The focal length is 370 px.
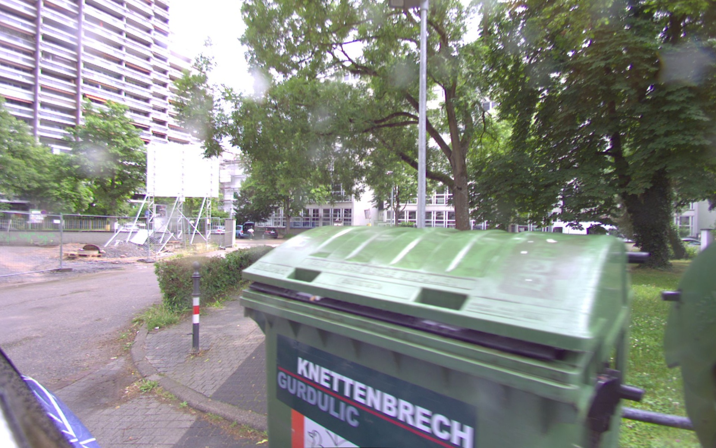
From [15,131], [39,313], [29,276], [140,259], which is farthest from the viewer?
[15,131]

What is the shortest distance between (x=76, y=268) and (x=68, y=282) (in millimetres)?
5242

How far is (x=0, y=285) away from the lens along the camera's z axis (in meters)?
10.8

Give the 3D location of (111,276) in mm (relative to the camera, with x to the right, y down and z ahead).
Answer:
(-8353, 1798, 12890)

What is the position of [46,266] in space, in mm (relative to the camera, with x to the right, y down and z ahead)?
(-13245, 1840, 16114)

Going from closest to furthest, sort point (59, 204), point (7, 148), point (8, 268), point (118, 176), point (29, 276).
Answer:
point (29, 276), point (8, 268), point (118, 176), point (7, 148), point (59, 204)

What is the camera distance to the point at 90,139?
30207 mm

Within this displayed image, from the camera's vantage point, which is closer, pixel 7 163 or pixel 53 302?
pixel 53 302

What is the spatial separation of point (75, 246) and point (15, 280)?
16.4m

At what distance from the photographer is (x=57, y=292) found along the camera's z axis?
9.19 metres

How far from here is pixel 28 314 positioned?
267 inches

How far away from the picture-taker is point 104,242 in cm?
2600

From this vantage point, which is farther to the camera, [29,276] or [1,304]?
[29,276]

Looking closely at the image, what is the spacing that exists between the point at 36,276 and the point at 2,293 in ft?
15.1

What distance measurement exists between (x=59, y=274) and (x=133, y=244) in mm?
10026

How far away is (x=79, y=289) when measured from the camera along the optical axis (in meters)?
9.85

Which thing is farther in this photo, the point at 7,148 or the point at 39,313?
the point at 7,148

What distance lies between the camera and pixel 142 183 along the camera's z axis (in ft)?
99.1

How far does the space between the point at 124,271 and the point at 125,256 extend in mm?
4501

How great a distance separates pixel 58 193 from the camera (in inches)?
1825

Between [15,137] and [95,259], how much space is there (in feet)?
91.4

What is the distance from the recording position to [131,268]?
50.9 ft

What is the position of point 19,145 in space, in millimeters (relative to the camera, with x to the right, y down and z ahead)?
(-30408, -6890, 34027)
